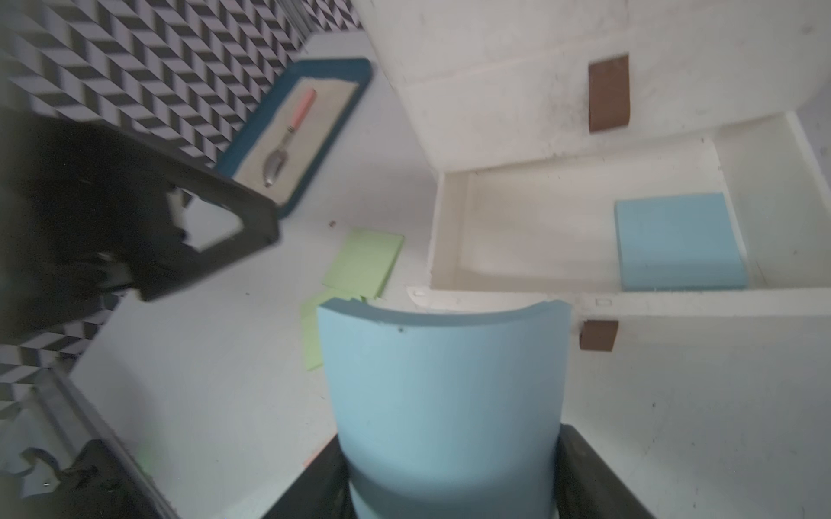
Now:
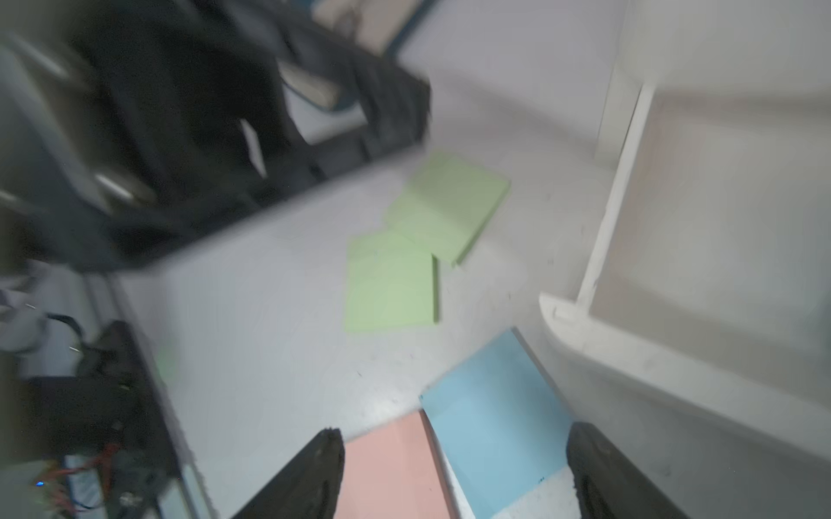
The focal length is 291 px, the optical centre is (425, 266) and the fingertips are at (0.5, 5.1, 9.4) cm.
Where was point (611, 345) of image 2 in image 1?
[442, 298]
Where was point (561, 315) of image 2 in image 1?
[418, 293]
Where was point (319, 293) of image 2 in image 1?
[279, 350]
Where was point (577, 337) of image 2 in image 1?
[426, 301]
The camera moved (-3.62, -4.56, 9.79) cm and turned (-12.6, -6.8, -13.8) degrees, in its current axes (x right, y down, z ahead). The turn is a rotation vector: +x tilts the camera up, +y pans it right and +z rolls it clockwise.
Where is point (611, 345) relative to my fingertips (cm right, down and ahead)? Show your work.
In image 1: (442, 298)
Lens distortion: small
Without the rotation = (442, 298) rotated by (12.6, 6.8, 13.8) degrees = (476, 242)
Disparity in x = 476 − 611 = -135 px
Pixels from centre = 476 − 425 = 51 px
Depth = (focal length × move right − pixels from centre × move ahead) ÷ disparity = (291 × (-3.62) − 51 × 9.79) ÷ (-135) = (-1053.42 − 499.29) ÷ (-135) = -1552.71 ÷ (-135) = 11.5 cm
Right of the camera ≈ 7.3 cm
Down from the camera ≈ 2.9 cm
From the fingertips = (right, down, depth) − fingertips = (7.3, 2.9, 11.5) − (0.5, 5.1, 9.4) = (6.8, -2.2, 2.1) cm
Between the fingers? no
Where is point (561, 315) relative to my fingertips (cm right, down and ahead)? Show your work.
In image 1: (418, 293)
Lens distortion: small
Without the rotation = (418, 293) rotated by (12.6, 6.8, 13.8) degrees = (454, 231)
Disparity in x = 454 − 561 = -107 px
Pixels from centre = 454 − 425 = 29 px
Depth = (focal length × move right − pixels from centre × move ahead) ÷ disparity = (291 × (-3.62) − 29 × 9.79) ÷ (-107) = (-1053.42 − 283.91) ÷ (-107) = -1337.33 ÷ (-107) = 12.5 cm
Right of the camera ≈ 5.8 cm
Down from the camera ≈ 1.9 cm
From the fingertips = (right, down, depth) − fingertips = (5.8, 1.9, 12.5) − (0.5, 5.1, 9.4) = (5.3, -3.2, 3.1) cm
Between the fingers? no
